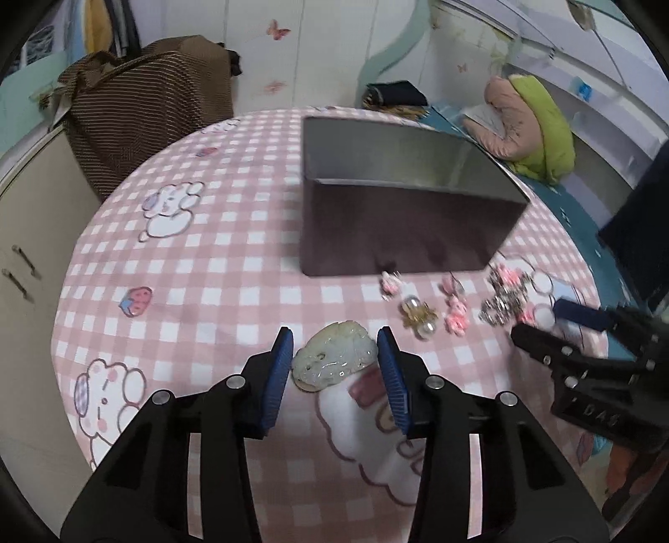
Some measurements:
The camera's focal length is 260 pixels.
how far between the spot at <265, 285> and the spot at <401, 372>
I need it in cm. No need to be exact. Answer: About 10cm
The grey metal box at <401, 196> and the spot at <265, 285>: which of them is farther from the lens? Answer: The spot at <265, 285>
What's the camera's distance to the pale green jade pendant at <335, 359>? I need it in cm. No need to be exact. Answer: About 12cm
From this vantage point, how far off is the spot at <534, 167>? I need it in cm. No need to be exact. Answer: About 98cm
The spot at <419, 72> — depth? I need it in cm. No need to be exact. Answer: About 120cm
Okay, the spot at <283, 186> versus the spot at <142, 303>: which one's closer to the camera? Answer: The spot at <142, 303>
Along the viewing direction, how far away is the spot at <401, 372>? I need it in cm. No need to be exact. Answer: About 8cm
For this image, determine the depth of the spot at <355, 282>. I need it in cm. No need to be exact. Answer: About 16cm
